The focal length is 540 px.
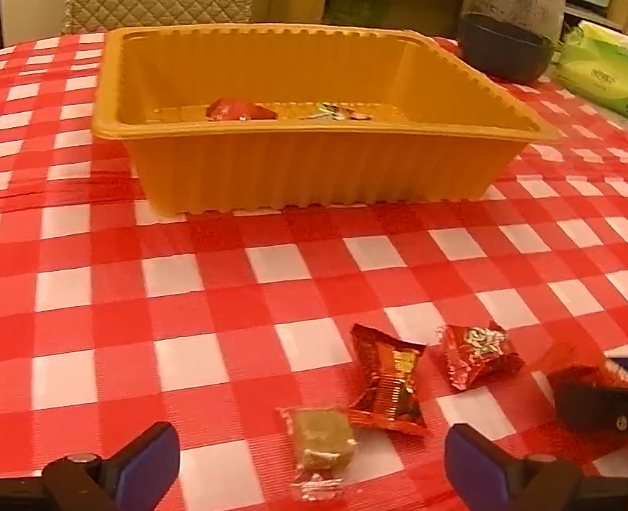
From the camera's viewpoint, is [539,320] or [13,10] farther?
[13,10]

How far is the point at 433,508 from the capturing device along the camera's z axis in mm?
179

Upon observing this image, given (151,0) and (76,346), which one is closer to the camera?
(76,346)

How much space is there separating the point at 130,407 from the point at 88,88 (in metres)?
0.340

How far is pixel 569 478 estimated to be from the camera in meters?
0.084

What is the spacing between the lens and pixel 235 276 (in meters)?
0.267

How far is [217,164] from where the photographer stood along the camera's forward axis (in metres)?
0.274

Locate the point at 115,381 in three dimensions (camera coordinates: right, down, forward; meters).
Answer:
(-0.082, 0.051, 0.207)

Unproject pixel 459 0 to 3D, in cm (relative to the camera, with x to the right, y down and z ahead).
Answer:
(43.9, -78.4, 146.3)

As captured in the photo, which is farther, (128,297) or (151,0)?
(151,0)

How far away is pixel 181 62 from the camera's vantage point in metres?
0.405

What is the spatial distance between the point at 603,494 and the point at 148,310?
0.209m

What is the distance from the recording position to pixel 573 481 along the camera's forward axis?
0.271 feet

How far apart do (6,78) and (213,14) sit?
791mm

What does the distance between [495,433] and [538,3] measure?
0.549 metres

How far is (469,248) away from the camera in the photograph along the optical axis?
0.315 m

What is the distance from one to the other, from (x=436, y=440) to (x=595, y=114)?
0.525m

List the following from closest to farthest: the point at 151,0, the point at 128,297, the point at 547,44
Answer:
1. the point at 128,297
2. the point at 547,44
3. the point at 151,0

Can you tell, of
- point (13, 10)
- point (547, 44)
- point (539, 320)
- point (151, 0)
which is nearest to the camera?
point (539, 320)

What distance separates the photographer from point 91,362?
212mm

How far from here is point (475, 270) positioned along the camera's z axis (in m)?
0.299

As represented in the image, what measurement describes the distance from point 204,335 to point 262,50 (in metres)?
0.277

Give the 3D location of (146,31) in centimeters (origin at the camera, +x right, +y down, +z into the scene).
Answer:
(-13.2, -18.0, 38.7)
